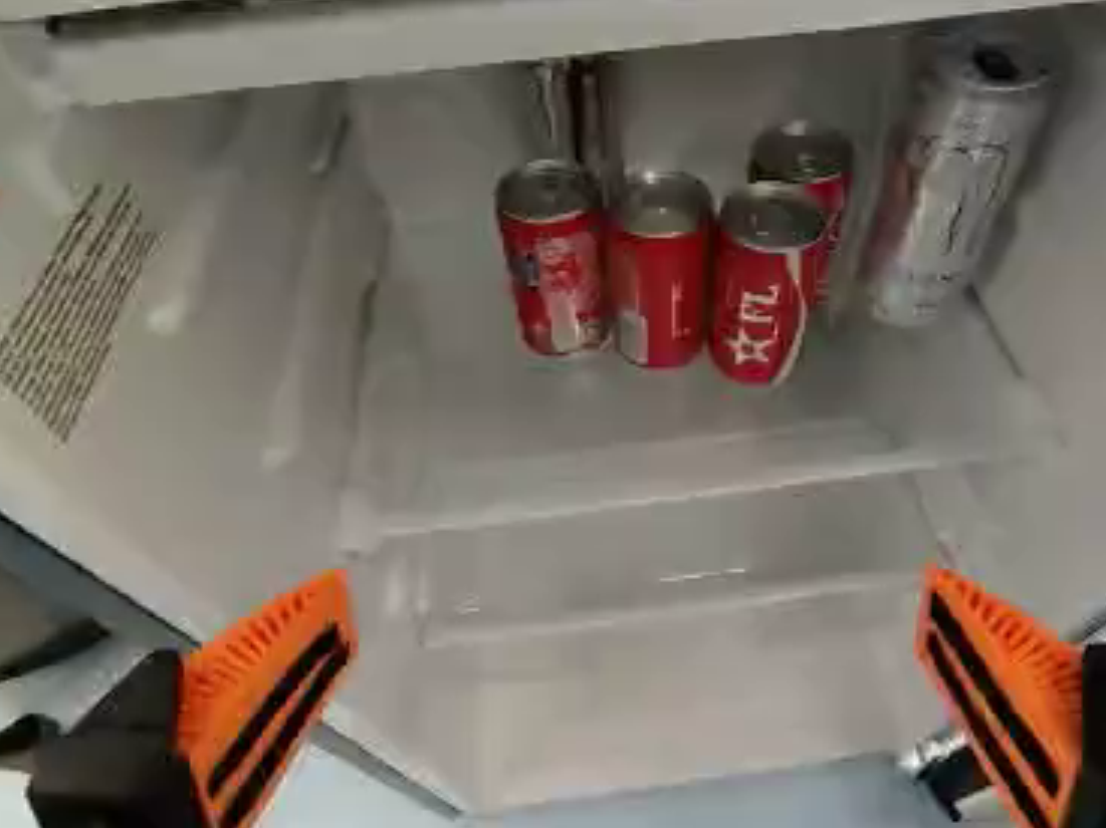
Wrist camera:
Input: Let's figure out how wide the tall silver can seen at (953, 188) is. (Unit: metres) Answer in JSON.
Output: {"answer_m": 0.062}
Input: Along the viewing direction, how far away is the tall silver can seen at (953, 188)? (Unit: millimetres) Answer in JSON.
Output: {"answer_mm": 364}
